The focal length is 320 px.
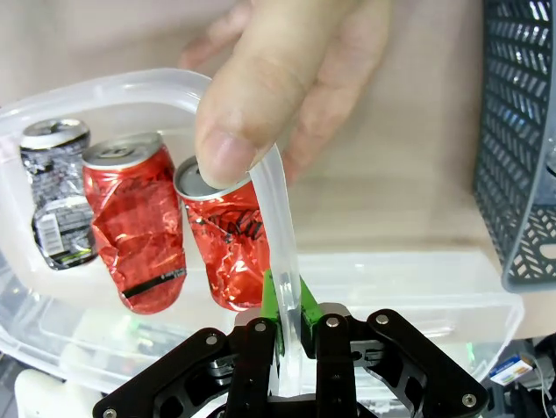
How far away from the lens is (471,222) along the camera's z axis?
12.42 inches

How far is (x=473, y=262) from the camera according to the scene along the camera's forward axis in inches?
12.99

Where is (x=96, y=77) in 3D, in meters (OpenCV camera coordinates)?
(-0.199, -0.145, 0.291)

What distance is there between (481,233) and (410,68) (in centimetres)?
20.9

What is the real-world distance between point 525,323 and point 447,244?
0.267 m

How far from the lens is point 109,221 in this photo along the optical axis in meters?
0.153

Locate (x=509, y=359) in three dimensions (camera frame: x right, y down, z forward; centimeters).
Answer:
(118.5, 76.2, 118.8)

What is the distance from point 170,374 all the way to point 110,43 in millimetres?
321

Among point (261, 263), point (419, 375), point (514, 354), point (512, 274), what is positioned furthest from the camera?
point (514, 354)

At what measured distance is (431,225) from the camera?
32.7cm

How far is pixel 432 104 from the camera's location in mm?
258

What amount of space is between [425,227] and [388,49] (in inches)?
7.67

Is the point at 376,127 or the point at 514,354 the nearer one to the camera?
the point at 376,127

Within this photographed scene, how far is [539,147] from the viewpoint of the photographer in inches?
5.85

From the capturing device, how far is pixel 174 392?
0.270 ft

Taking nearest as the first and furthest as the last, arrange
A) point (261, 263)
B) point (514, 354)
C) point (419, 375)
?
point (419, 375) → point (261, 263) → point (514, 354)

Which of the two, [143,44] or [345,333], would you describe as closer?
[345,333]

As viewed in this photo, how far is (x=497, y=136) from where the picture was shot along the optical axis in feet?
0.716

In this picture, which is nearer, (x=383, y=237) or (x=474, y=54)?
(x=474, y=54)

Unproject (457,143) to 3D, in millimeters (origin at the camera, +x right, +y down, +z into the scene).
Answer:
(175, -65, 273)

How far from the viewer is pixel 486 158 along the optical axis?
251mm

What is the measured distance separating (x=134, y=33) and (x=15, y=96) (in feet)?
0.759
